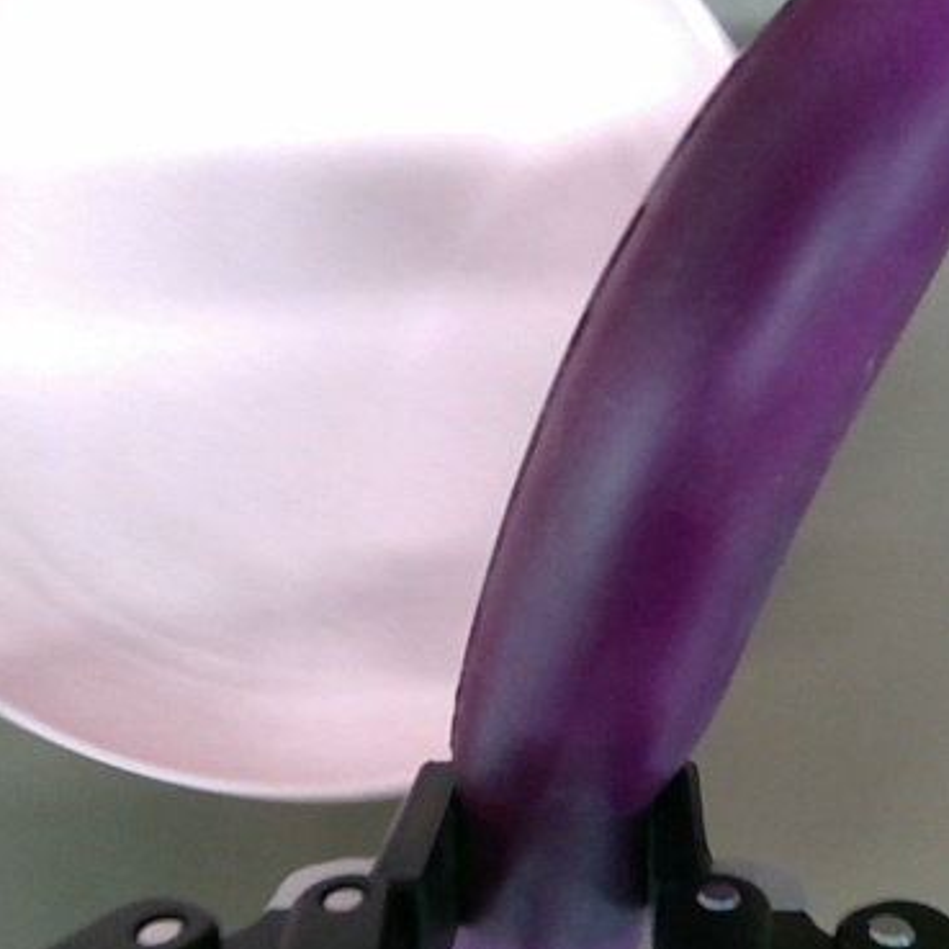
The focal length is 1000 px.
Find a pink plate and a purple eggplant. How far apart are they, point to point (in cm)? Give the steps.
Pink plate: at (230, 142), depth ≈ 18.3 cm
Purple eggplant: at (777, 258), depth ≈ 10.8 cm
Gap across the image ≈ 9.6 cm
Depth gap = 18.3 - 10.8 = 7.5 cm
Total distance = √(gap across the image² + depth gap²) = √(9.6² + 7.5²) = 12.2 cm
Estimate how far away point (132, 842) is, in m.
0.24
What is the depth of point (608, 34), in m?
0.18
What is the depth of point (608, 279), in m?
0.12
